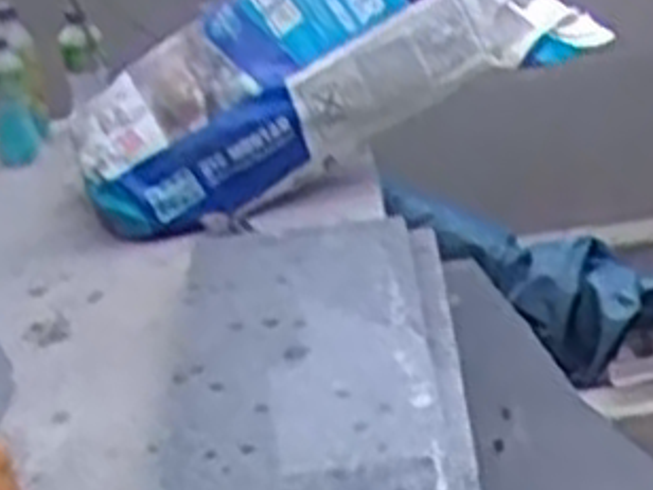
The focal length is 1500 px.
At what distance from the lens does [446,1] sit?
1.534 metres

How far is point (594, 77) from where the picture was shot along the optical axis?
214.7 centimetres

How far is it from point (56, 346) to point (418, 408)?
0.373 meters

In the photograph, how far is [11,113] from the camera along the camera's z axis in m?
1.743

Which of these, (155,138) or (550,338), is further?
(550,338)

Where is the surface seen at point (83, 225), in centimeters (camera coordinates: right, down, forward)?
(-26.1, -2.0, 164.2)

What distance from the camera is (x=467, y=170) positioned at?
6.724 feet

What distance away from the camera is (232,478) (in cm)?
105.6

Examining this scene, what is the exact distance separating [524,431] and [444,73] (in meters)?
0.675

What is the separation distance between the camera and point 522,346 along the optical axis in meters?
2.080

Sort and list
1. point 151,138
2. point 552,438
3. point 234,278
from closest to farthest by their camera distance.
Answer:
point 234,278 < point 151,138 < point 552,438

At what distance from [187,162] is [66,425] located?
1.206ft

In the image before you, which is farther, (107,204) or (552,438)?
(552,438)

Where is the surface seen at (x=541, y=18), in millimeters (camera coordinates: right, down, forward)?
(227, -239, 1580)

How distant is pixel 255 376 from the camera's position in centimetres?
118.8

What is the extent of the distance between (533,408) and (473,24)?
688 millimetres

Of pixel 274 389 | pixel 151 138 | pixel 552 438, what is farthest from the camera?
pixel 552 438

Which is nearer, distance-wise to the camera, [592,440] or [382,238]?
[382,238]

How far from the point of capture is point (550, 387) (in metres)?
2.075

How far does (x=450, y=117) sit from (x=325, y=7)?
53.9 centimetres

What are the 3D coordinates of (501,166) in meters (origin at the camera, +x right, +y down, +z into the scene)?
(0.243, -0.109, 2.080)

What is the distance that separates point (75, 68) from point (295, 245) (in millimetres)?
513

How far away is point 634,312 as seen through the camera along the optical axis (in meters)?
2.123
